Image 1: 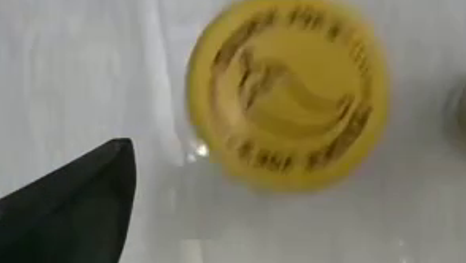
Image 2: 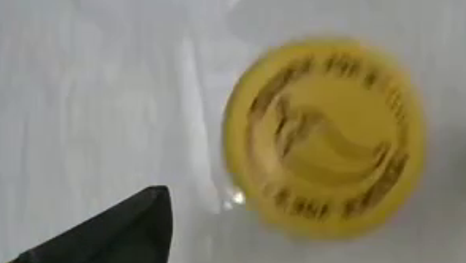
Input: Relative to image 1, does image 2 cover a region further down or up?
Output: up
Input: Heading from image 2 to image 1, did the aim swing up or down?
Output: down
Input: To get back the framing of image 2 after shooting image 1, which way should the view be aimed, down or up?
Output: up
